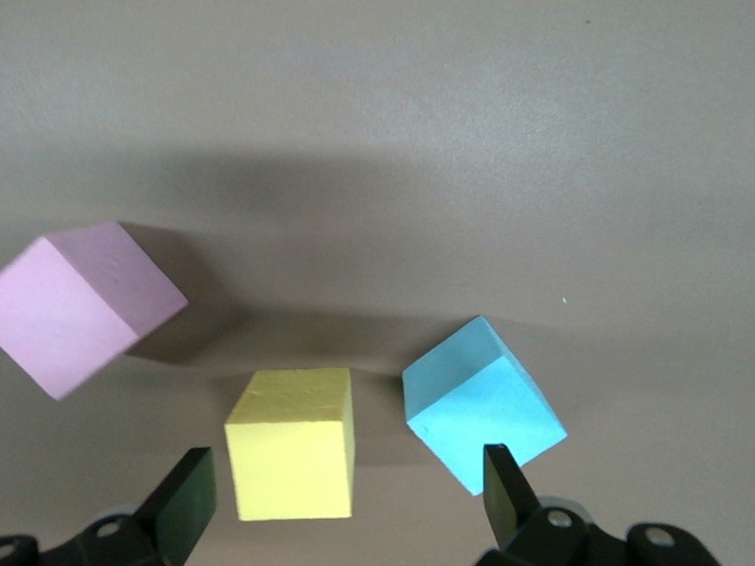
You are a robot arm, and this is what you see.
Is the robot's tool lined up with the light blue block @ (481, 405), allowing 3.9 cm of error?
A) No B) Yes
A)
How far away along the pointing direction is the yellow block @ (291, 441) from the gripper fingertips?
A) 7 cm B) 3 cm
A)
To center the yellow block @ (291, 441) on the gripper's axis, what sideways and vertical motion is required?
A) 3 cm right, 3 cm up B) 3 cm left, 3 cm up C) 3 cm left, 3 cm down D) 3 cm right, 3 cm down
C)
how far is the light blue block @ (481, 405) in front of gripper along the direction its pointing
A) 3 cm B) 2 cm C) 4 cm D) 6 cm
D)
